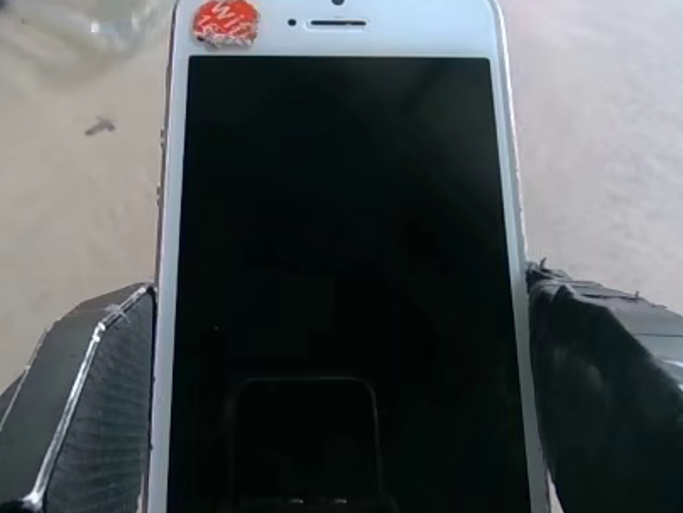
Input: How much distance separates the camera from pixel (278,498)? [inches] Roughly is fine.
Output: ~4 inches
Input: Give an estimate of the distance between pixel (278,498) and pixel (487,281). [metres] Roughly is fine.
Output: ~0.04 metres
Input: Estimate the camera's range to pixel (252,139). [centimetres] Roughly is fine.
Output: ~11 centimetres
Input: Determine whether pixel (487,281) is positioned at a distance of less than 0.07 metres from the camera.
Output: no
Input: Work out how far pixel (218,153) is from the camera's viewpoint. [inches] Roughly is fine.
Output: ~4 inches
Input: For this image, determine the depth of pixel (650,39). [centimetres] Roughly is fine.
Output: ~20 centimetres
